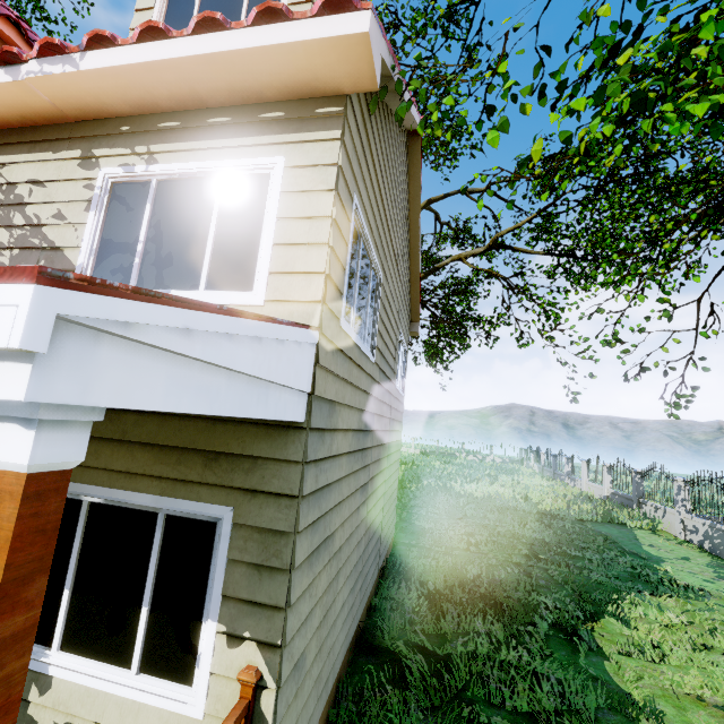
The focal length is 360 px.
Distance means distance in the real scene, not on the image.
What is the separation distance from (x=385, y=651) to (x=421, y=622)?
112cm

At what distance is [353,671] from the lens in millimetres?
4770

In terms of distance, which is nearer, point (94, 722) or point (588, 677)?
point (94, 722)

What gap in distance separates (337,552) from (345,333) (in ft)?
7.66

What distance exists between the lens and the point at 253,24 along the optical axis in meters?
3.03

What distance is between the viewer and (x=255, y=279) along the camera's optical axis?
10.2 feet

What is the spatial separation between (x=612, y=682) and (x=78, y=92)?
9.56m

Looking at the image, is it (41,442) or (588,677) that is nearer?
(41,442)

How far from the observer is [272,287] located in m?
3.03

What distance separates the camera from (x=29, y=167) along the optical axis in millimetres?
3881

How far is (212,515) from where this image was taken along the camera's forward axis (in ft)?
9.10

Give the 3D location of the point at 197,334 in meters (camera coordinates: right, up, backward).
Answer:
(-0.66, 0.11, -1.45)

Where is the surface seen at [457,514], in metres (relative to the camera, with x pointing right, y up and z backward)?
(3.81, -6.06, -14.43)

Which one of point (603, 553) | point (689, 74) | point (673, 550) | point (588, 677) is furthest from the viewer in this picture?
point (673, 550)

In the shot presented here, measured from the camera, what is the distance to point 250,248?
321cm

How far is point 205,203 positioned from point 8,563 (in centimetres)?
322

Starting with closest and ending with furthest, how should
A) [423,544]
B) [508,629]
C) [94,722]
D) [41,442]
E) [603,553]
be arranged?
1. [41,442]
2. [94,722]
3. [508,629]
4. [423,544]
5. [603,553]

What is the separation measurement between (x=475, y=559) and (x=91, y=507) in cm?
900

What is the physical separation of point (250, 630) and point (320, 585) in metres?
0.85

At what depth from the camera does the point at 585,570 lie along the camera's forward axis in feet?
29.8

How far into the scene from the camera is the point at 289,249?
3076mm

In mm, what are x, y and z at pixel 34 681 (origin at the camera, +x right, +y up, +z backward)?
(-2532, -2471, -2799)

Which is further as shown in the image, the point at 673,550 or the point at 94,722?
the point at 673,550
